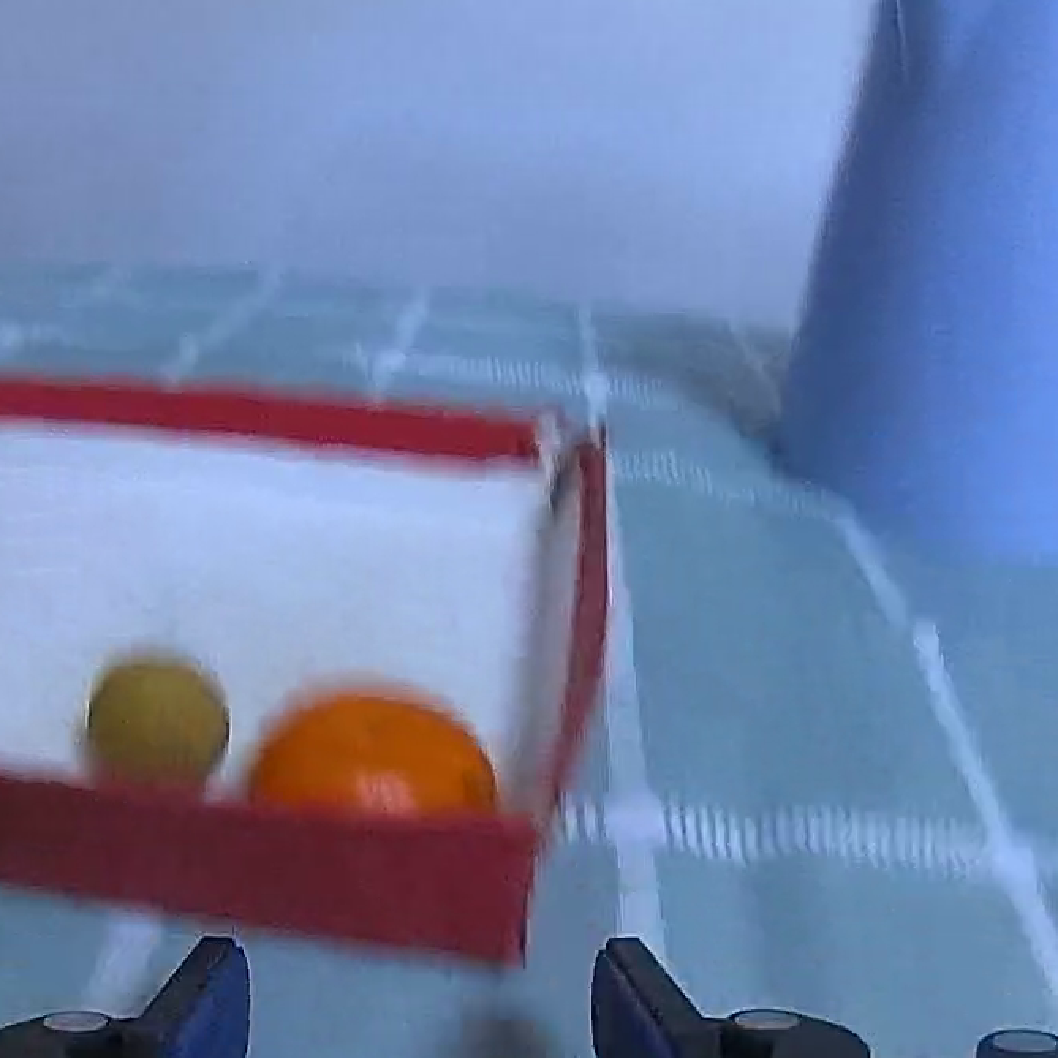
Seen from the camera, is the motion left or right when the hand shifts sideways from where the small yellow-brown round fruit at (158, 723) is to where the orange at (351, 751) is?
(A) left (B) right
B
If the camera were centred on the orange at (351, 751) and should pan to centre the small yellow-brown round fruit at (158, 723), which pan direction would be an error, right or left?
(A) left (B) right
B
